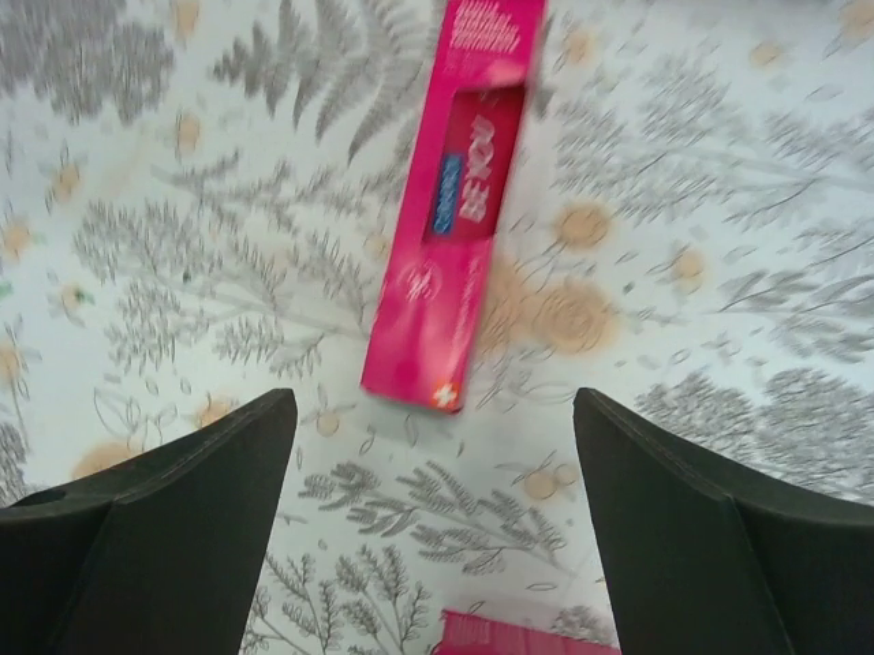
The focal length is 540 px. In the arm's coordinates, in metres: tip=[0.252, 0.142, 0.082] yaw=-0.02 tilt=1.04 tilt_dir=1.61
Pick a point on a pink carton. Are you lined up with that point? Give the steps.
Pink carton: at (417, 362)
Where the gripper would land if it went straight down: (444, 406)
Gap right in the picture ≈ -0.009 m
Gap up in the picture ≈ 0.016 m
Picture right, in the arm's axes = (cos(yaw), sin(yaw)) = (cos(-0.02), sin(-0.02)) = (1.000, -0.020)
Picture up, in the arm's axes = (-sin(yaw), cos(yaw)) = (0.020, 1.000)
Move = gap right × picture right + gap up × picture up = -0.009 × (1.000, -0.020) + 0.016 × (0.020, 1.000) = (-0.009, 0.016) m
Target = tip + move = (0.252, 0.142) + (-0.009, 0.016) = (0.243, 0.158) m
Length of the move = √((-0.009)² + 0.016²) = 0.018 m
Lined up (within 0.02 m)? 0.018 < 0.02, so yes
